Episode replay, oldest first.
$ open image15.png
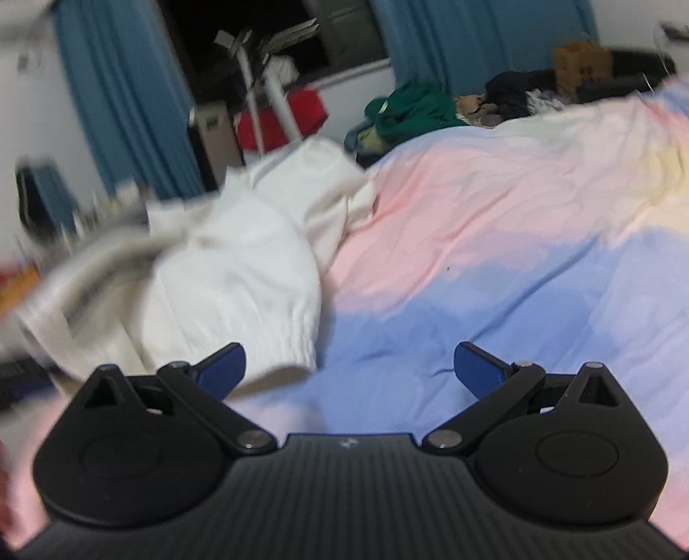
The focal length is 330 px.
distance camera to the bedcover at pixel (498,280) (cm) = 26.7
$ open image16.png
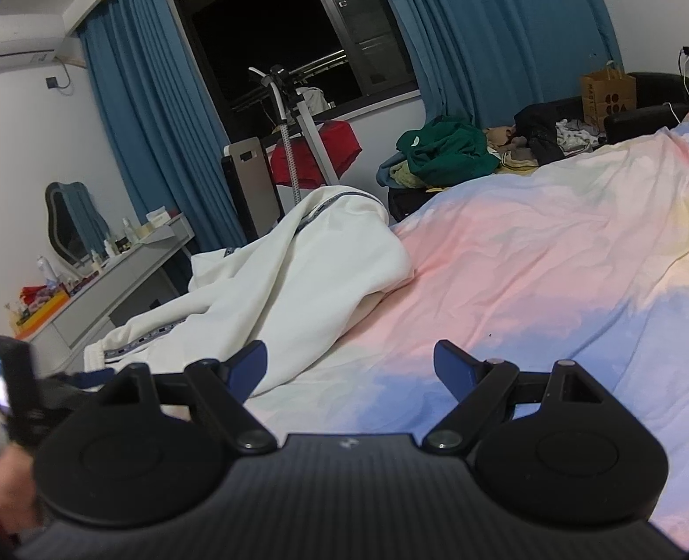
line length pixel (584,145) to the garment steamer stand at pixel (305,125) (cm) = 128.5
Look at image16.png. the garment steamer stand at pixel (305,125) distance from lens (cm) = 113.0
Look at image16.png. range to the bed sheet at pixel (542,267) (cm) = 34.7
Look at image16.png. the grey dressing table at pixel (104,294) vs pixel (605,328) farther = grey dressing table at pixel (104,294)
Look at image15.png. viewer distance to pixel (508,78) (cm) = 119.3
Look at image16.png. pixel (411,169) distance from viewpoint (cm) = 129.5
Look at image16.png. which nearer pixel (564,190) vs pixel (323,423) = pixel (323,423)
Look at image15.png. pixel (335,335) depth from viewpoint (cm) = 29.0
